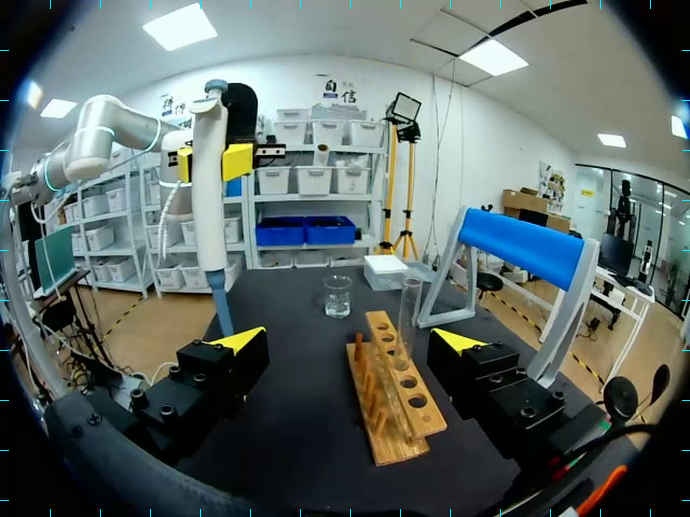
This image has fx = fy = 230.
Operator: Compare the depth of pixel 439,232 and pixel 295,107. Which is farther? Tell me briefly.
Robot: Depth comparison of pixel 439,232 and pixel 295,107: the farther is pixel 439,232.
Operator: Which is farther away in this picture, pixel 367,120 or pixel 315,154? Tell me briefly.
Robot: Comparing pixel 367,120 with pixel 315,154, the object at greater depth is pixel 367,120.
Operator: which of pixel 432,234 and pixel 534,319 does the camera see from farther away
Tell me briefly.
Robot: Checking pixel 432,234 against pixel 534,319, the farther from the camera turns out to be pixel 432,234.
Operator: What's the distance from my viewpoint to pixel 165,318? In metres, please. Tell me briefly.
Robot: Looking through the camera, pixel 165,318 is about 1.48 m away.
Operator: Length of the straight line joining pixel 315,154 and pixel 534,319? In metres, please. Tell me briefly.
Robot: The real-world distance between pixel 315,154 and pixel 534,319 is approximately 2.50 m.
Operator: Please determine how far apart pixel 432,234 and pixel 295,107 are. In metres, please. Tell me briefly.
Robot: The actual distance between pixel 432,234 and pixel 295,107 is close to 2.19 m.
